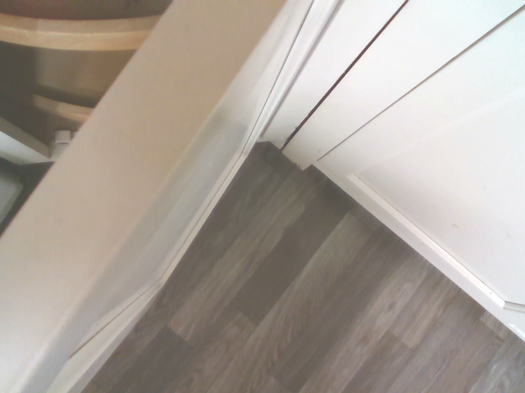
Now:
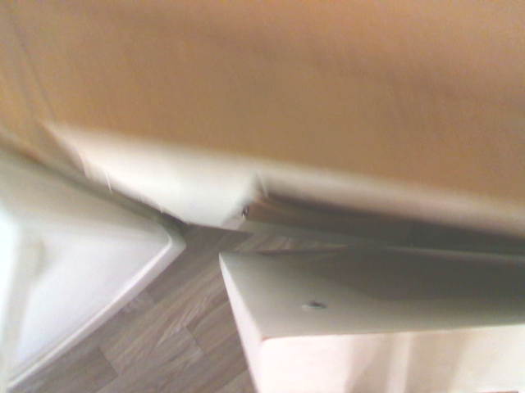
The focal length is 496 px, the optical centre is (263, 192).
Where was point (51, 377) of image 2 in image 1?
out of view
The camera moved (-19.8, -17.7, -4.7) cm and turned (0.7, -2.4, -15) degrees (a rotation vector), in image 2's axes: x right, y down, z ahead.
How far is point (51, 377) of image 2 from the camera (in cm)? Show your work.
Match in image 1: out of view, so can't triangulate
Depth by eye ≈ 87.8 cm
